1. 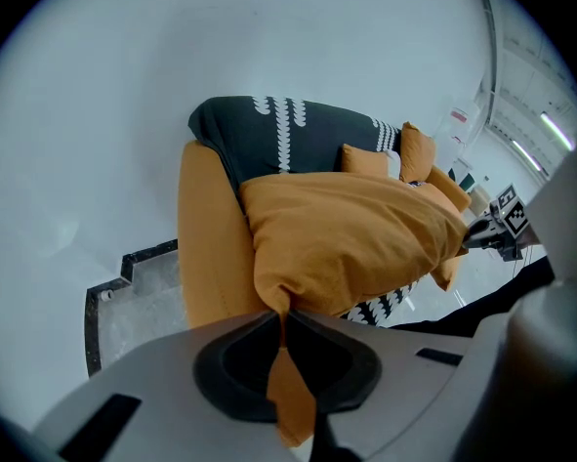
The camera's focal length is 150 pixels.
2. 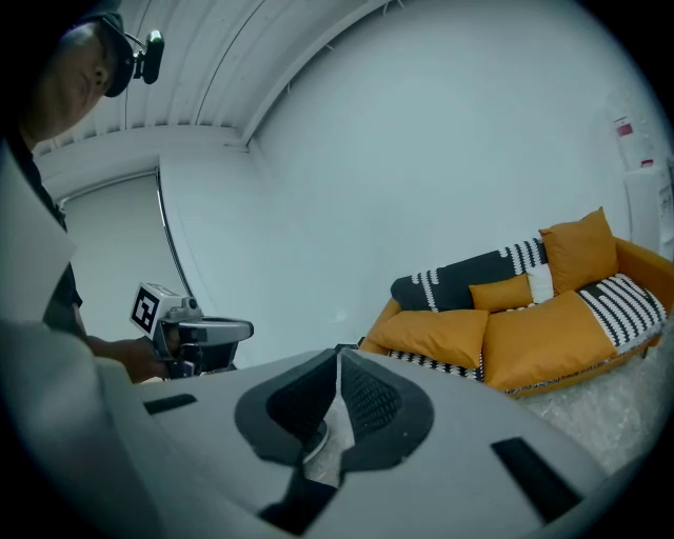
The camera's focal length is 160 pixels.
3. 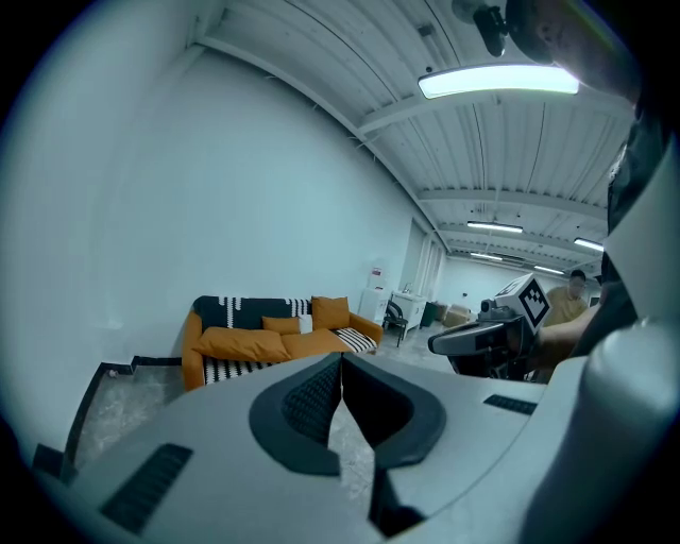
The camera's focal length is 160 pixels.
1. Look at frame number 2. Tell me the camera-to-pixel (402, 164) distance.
89.8 centimetres
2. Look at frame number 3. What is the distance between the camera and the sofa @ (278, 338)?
102.9 centimetres
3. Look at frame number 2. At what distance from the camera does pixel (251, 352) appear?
105.8 centimetres
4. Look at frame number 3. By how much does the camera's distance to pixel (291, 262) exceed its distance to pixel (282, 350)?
67.6 centimetres
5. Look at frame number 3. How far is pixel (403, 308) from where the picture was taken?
290.9 centimetres
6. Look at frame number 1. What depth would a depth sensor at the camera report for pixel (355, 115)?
54.9 centimetres
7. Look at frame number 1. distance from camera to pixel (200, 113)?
31.0 centimetres
